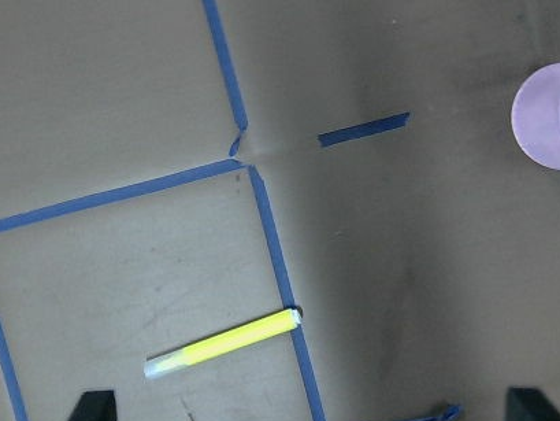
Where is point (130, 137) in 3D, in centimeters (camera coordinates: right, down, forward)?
(-12.0, -5.8, 50.2)

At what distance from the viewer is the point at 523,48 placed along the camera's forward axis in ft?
1.603

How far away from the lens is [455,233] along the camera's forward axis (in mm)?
509

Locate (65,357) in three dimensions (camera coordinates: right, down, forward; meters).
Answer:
(-0.177, 0.120, 0.528)

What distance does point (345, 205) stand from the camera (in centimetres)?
50.7

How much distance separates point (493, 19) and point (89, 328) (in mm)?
406

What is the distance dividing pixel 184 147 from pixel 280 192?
85 mm

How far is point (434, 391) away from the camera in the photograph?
526 mm

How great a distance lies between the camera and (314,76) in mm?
494

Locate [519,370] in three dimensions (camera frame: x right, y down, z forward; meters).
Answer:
(0.192, 0.128, 0.523)

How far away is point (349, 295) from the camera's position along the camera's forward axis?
0.517 meters

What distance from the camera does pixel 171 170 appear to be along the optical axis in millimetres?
506

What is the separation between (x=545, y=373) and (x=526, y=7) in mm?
291

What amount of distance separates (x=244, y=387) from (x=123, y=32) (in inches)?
11.91

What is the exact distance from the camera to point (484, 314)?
51.7 centimetres

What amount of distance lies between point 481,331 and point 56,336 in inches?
13.57

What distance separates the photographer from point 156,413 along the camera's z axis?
53.3 cm

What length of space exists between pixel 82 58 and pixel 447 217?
31.6cm
